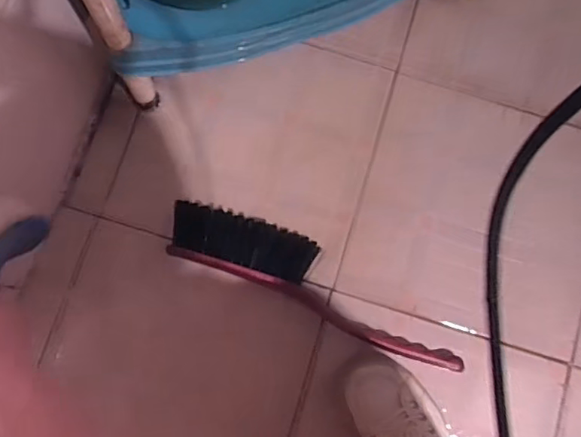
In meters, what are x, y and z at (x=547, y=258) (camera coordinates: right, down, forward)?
(0.318, 0.050, 0.682)

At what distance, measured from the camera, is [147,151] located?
0.698 m

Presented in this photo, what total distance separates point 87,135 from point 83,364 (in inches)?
10.98

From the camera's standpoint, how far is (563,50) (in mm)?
674

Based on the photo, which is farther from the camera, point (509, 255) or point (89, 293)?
point (509, 255)

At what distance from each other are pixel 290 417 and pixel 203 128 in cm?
37.0

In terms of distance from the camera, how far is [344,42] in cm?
73.9

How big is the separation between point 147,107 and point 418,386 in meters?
0.472

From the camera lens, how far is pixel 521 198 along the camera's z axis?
69.8cm

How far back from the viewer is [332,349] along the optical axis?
64.9 centimetres

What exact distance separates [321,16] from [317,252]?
26.8cm

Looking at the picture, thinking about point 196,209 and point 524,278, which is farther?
point 524,278

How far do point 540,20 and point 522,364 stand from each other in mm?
433

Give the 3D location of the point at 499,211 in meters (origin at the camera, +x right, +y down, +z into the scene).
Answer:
(0.077, -0.003, 0.203)

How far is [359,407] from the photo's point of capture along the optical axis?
59.7cm

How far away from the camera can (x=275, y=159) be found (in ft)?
2.298

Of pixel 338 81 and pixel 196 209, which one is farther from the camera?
pixel 338 81

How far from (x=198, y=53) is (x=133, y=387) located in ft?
1.303

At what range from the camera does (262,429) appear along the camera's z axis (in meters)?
0.651

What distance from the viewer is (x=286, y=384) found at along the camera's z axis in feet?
2.137

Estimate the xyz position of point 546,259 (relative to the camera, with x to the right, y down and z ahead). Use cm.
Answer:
(31.8, 5.1, 68.3)
